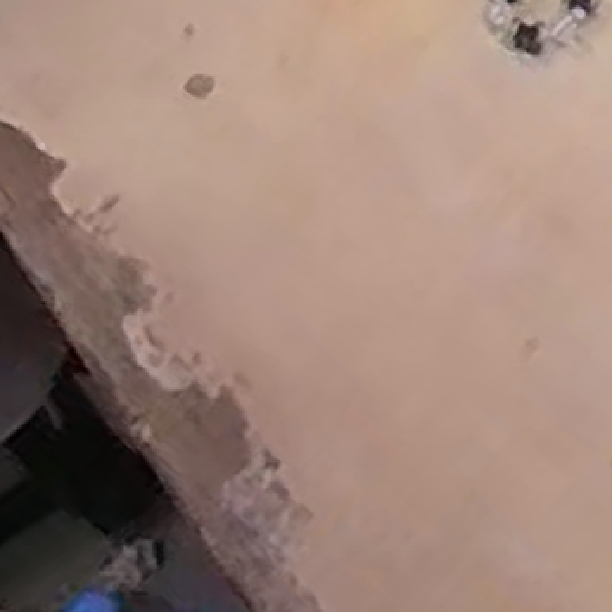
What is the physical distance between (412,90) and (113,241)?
4.88 inches

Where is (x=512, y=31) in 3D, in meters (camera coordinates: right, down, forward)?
(0.080, -0.106, 0.502)

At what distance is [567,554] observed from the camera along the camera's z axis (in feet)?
1.322

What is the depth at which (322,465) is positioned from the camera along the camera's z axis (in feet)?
1.408

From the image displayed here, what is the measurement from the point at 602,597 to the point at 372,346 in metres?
0.111

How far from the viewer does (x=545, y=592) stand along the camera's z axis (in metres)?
0.397

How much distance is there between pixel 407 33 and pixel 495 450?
0.179 meters

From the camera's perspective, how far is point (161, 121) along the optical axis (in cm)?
50.9

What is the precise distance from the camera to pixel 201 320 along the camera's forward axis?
0.463m

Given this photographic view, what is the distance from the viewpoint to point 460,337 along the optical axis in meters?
0.447

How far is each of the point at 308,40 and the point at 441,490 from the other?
0.635 ft

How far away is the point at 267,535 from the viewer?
1.382ft

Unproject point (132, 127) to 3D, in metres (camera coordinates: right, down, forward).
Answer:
(-0.066, -0.068, 0.509)

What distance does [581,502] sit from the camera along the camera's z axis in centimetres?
41.1

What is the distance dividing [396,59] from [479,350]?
0.422ft

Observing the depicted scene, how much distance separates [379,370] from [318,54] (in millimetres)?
140

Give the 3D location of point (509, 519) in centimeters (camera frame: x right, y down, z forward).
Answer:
(6.2, 6.5, 41.0)

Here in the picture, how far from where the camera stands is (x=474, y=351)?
0.444m
